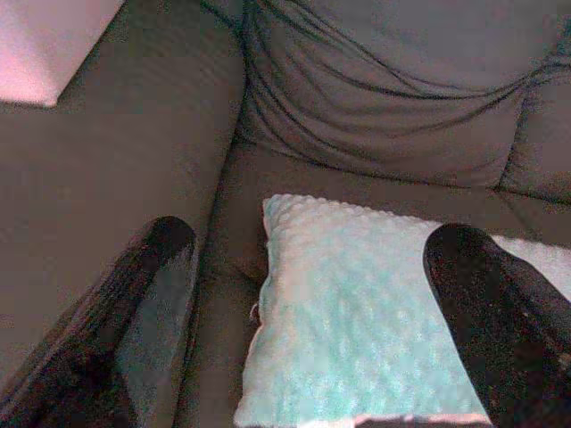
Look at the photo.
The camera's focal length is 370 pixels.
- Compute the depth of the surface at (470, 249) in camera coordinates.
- Approximately 8.5 cm.
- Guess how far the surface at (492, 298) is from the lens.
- Approximately 7.4 cm.
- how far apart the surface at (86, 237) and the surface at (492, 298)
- Approximately 26.2 cm.
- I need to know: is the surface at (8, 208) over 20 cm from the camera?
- Yes.
